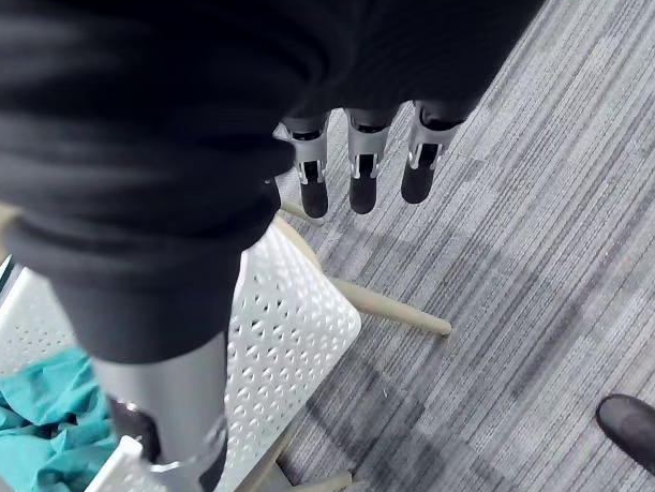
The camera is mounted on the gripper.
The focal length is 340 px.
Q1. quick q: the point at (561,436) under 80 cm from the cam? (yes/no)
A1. Yes

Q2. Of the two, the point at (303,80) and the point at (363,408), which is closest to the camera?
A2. point at (303,80)

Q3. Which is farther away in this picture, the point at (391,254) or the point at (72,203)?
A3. point at (391,254)

